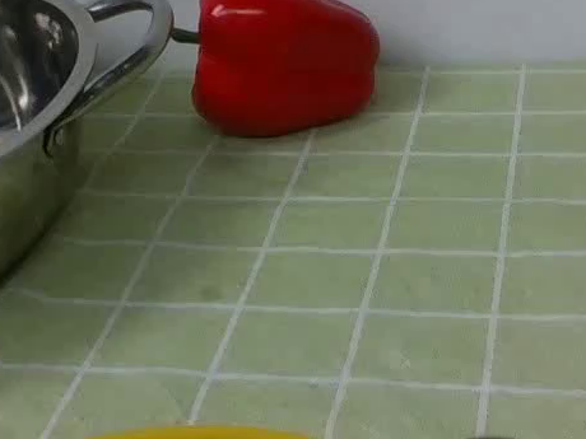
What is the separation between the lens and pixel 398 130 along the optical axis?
526mm

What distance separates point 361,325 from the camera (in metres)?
0.406

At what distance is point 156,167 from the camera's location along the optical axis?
0.530m

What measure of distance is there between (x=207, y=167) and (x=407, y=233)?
11.3 centimetres

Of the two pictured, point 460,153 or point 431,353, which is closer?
point 431,353

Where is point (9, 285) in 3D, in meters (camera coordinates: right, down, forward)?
(-0.112, 0.026, 0.459)

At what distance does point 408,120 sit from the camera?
0.535 meters

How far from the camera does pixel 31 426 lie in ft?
1.262

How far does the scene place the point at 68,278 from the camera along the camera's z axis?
0.460m

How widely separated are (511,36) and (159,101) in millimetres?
179

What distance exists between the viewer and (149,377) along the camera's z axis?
0.397 metres

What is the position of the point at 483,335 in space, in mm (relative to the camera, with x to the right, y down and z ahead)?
(65, 39, 391)

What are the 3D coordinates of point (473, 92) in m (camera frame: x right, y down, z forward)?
(0.086, -0.061, 0.549)

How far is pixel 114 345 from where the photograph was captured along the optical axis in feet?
1.367

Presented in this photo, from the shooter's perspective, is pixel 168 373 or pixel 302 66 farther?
pixel 302 66

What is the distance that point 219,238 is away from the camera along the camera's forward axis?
469mm

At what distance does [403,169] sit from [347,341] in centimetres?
11.9

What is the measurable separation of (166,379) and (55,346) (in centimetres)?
5.1

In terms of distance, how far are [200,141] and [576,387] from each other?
0.794 ft

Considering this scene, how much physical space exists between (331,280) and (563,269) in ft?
0.279
